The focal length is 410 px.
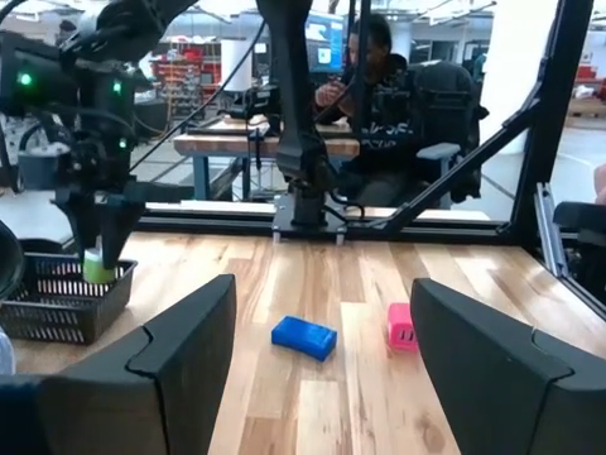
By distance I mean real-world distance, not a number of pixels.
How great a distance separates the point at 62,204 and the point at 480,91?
1.71 meters

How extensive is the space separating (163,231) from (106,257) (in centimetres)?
27.7

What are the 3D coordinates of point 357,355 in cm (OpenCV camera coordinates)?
(5.6, 13.1, 41.9)

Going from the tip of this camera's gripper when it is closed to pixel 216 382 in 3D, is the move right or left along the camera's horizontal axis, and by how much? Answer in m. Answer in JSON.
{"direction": "left", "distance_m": 0.025}

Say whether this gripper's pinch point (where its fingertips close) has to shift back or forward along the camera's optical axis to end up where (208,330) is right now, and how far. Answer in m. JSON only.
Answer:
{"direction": "back", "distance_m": 0.032}

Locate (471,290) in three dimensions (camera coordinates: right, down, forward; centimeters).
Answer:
(22.6, 8.4, 55.4)

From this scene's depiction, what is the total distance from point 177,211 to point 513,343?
74.7 centimetres

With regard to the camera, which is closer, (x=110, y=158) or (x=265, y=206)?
(x=110, y=158)

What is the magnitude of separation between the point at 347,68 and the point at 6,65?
1.45m

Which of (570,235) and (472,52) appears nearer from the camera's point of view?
(570,235)

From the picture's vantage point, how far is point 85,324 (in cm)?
40.2

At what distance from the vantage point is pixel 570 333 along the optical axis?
1.533 ft

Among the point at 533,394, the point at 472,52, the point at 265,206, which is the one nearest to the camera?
the point at 533,394

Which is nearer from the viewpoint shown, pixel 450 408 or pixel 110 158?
pixel 450 408

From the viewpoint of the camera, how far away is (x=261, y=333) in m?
0.45

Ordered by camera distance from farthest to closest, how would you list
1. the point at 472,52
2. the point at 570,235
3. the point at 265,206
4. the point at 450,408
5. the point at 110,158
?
1. the point at 472,52
2. the point at 265,206
3. the point at 570,235
4. the point at 110,158
5. the point at 450,408

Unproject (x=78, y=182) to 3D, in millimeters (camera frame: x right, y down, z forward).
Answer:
(-219, -44, 392)

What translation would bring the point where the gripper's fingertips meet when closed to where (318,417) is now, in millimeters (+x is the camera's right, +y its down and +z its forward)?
(6, 140, 233)

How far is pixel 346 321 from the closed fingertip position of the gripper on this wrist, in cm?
38.1

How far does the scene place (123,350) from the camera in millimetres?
67

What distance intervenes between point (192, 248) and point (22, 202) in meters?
3.31

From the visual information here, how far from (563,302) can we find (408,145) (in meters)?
1.29

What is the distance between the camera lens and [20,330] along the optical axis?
41.0cm

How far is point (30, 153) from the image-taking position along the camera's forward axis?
0.38 meters

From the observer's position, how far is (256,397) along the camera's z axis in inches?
14.22

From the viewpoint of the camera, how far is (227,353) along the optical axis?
0.304ft

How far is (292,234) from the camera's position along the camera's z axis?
0.69 m
